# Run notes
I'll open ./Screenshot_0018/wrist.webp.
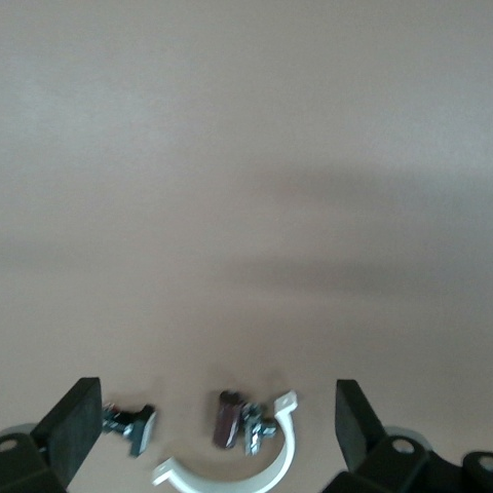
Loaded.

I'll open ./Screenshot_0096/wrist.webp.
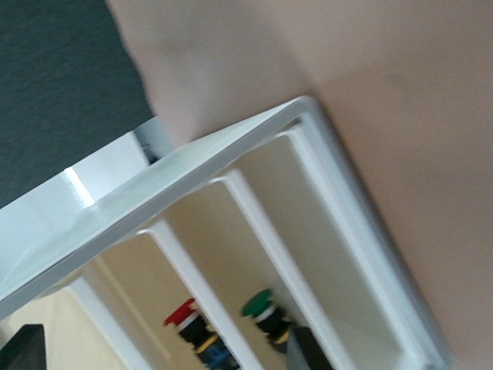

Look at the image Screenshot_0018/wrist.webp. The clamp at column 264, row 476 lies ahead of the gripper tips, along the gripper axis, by 307 mm.
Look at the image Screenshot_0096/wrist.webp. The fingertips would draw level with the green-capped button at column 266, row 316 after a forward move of 232 mm.
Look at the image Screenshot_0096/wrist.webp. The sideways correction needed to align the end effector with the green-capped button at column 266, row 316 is 82 mm to the right.
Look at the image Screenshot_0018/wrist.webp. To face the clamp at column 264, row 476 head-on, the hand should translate 36 mm to the right and 245 mm down.
